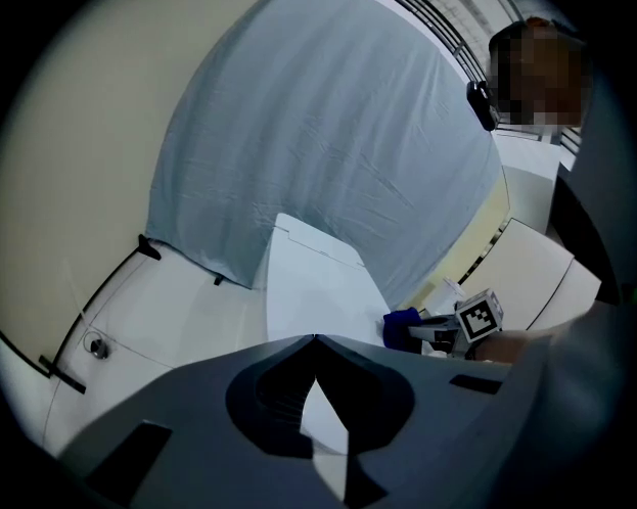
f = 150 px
Question: In the actual world, the surface at [334, 197] is how far from the blue cloth near [403, 328]? Tell me briefly.
Answer: Close to 57.1 cm.

Question: Which sits further from the lens, the surface at [282, 143] or the blue cloth near [403, 328]? Tell me briefly.
Answer: Farther: the surface at [282, 143]

Question: Okay, the toilet lid near [313, 290] versus the surface at [440, 257]: which one's closer to the camera? Tell me briefly.
Answer: I'd say the toilet lid near [313, 290].

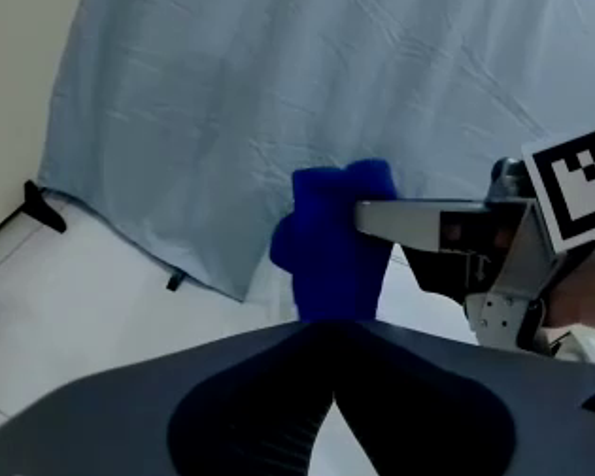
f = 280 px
Question: In the actual world, the surface at [582, 42] is how far from the cloth near [331, 246]? Tell me briefly.
Answer: Close to 84.0 cm.

Question: Which sits further from the lens, the surface at [265, 308] or the cloth near [331, 246]? Tell me briefly.
Answer: Farther: the surface at [265, 308]

Question: Okay, the surface at [110, 110] versus the surface at [405, 208]: which one's closer to the camera? Tell me briefly.
Answer: I'd say the surface at [405, 208].

